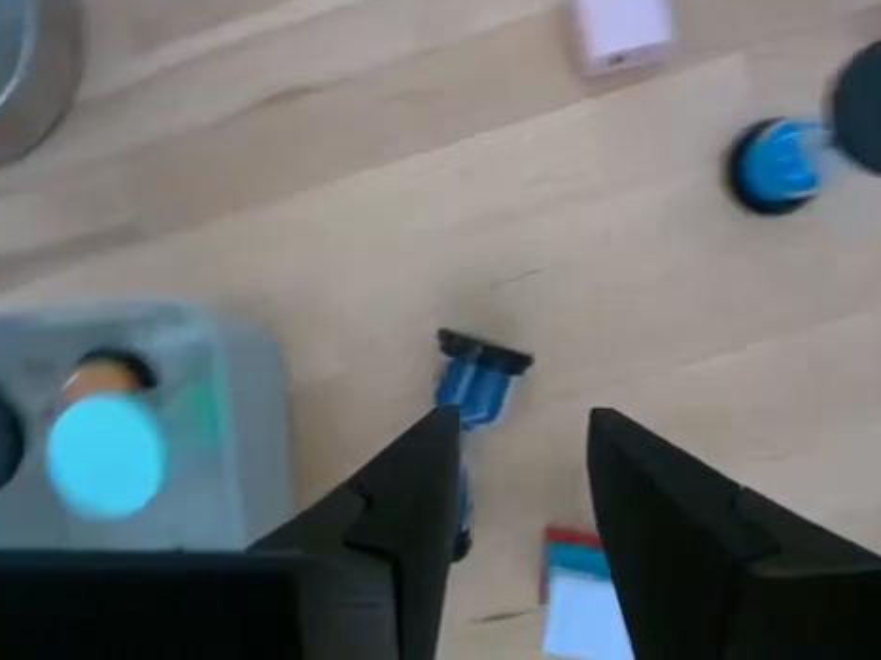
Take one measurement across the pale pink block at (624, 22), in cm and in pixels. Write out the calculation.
Actual size: about 4.1 cm
Edge pixels: (579, 28), (671, 16)
Apparent size = sqrt((671 - 579)^2 + (28 - 16)^2) = 93 px
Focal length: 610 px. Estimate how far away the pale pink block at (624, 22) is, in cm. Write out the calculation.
Depth = focal length * actual size / apparent size = 610 * 4.1 / 93 = 26.9 cm
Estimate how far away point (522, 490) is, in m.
0.32
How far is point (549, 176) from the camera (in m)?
0.31
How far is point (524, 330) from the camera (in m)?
0.31
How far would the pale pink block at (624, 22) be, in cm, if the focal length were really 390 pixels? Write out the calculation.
Depth = focal length * actual size / apparent size = 390 * 4.1 / 93 = 17.2 cm
